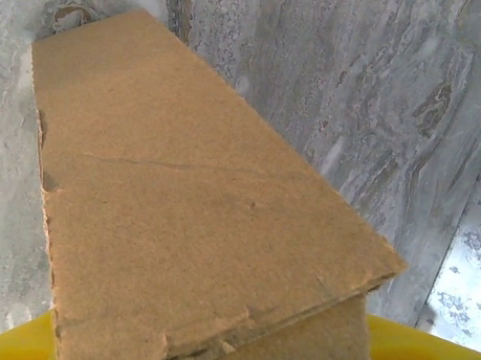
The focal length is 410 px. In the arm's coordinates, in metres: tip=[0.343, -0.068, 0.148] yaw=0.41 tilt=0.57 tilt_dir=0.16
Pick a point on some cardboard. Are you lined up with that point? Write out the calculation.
Cardboard: at (197, 238)
Where the gripper would land: (55, 112)
Gap right in the image ≈ -0.002 m
Gap up in the image ≈ 0.029 m, ignoring height (the point only appears below the landing spot because of the viewpoint)
Image right, in the arm's axes = (cos(yaw), sin(yaw)) = (cos(0.41), sin(0.41)) = (0.917, 0.399)
Image up, in the arm's axes = (-sin(yaw), cos(yaw)) = (-0.399, 0.917)
Move = gap right × image right + gap up × image up = -0.002 × (0.917, 0.399) + 0.029 × (-0.399, 0.917) = (-0.013, 0.026) m
Goal = tip + move = (0.343, -0.068) + (-0.013, 0.026) = (0.330, -0.042) m
Distance to move = √((-0.013)² + 0.026²) = 0.029 m
Lined up (within 0.02 m)? 0.029 ≥ 0.02, so no
